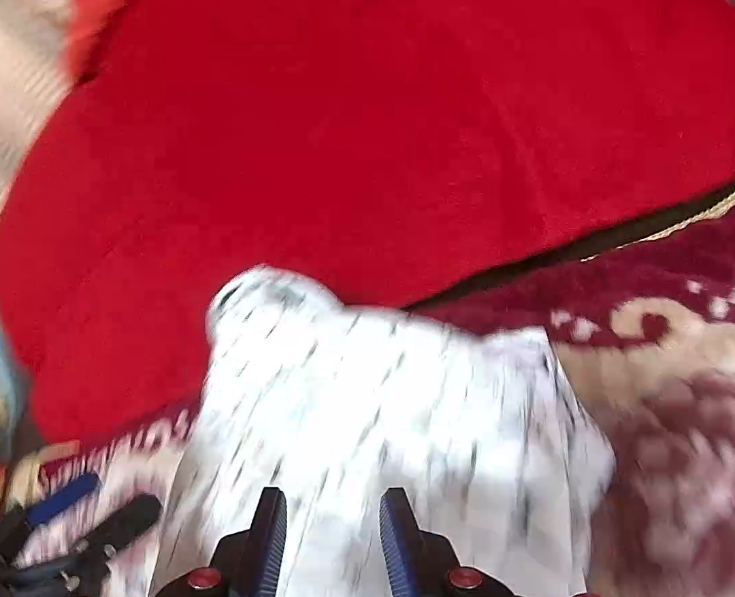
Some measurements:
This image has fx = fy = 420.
Does pixel column 391, row 466 lie farther from the camera than pixel column 240, row 408? (yes/no) no
How far off is pixel column 302, row 466 from whoever took this picture? A rough figure will do. about 0.17 m
Pixel column 280, row 253 and pixel column 433, row 406: which is further from the camera? pixel column 280, row 253
Can you tell how far pixel column 160, row 195 is from the camera? A rough figure will do. about 0.48 m
Tell me the distance from the camera to pixel column 85, row 157. A rough figure will do. about 0.51 m
